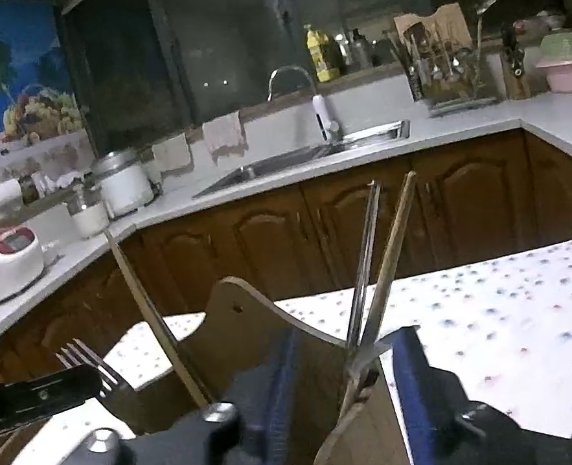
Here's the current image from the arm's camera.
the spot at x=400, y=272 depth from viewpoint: 4.1 feet
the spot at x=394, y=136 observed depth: 4.1 feet
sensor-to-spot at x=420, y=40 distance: 4.2 feet
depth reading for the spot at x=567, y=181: 2.3 feet
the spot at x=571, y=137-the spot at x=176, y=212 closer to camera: The spot at x=571, y=137
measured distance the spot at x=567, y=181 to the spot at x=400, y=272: 2.1 feet
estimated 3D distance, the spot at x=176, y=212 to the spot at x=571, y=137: 4.1 feet
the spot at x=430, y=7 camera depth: 4.8 feet
